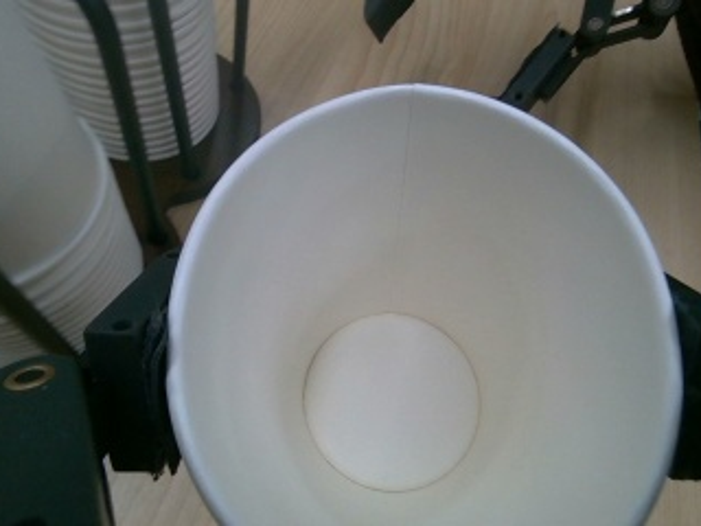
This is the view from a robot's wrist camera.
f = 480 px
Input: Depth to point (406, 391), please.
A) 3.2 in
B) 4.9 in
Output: B) 4.9 in
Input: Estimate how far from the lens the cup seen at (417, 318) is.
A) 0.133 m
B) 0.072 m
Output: A) 0.133 m
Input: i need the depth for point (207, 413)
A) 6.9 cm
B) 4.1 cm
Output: A) 6.9 cm
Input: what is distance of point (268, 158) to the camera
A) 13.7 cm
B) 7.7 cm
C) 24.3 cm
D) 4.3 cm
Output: B) 7.7 cm
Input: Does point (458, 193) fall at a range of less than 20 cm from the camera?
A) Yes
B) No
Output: A) Yes
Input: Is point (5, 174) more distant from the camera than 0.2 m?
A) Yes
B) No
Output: B) No
